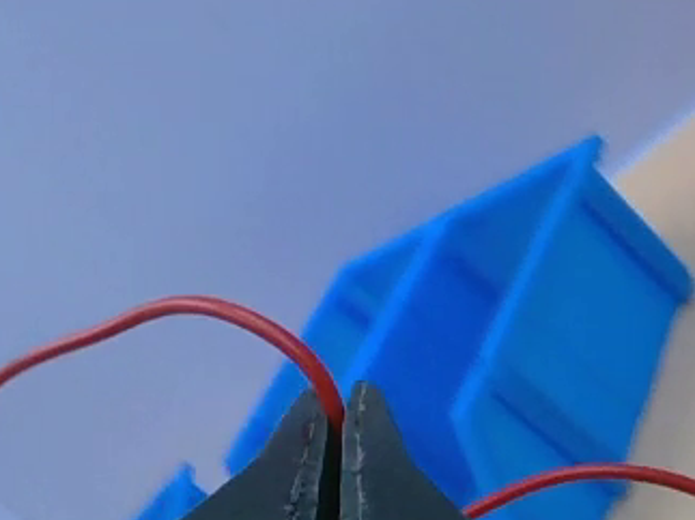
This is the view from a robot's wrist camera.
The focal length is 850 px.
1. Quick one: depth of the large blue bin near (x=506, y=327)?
41.5 centimetres
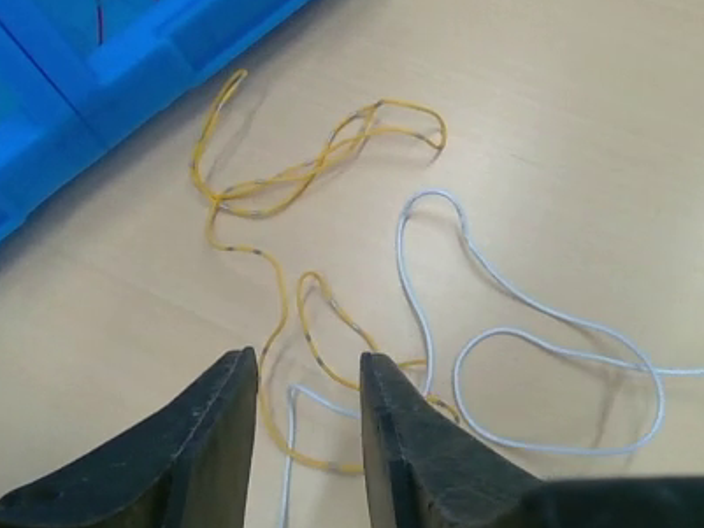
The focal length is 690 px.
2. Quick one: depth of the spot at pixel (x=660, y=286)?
25.7 centimetres
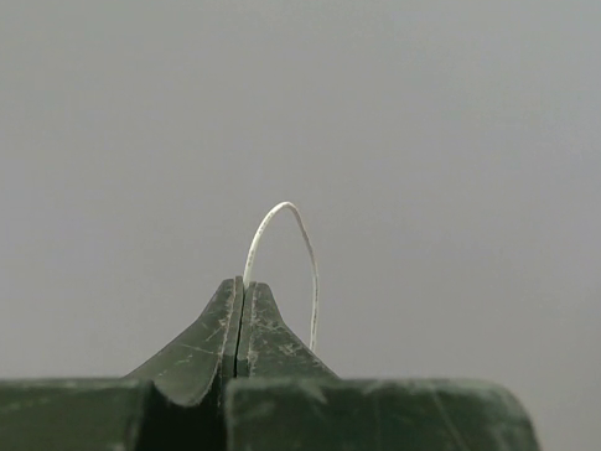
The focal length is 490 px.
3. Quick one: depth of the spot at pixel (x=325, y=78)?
63.2 centimetres
